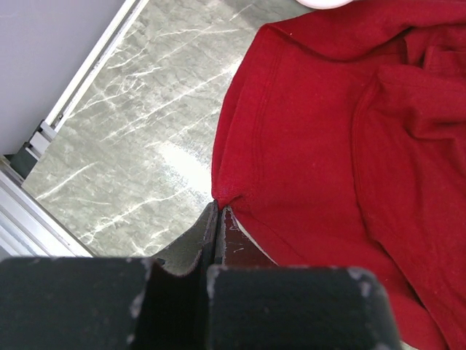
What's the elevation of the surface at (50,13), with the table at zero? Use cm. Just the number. 5.0
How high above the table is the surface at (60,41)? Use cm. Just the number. 2.1
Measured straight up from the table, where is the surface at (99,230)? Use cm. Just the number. 0.0
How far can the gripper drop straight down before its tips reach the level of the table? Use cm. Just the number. 20.0
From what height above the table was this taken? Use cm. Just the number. 34.3
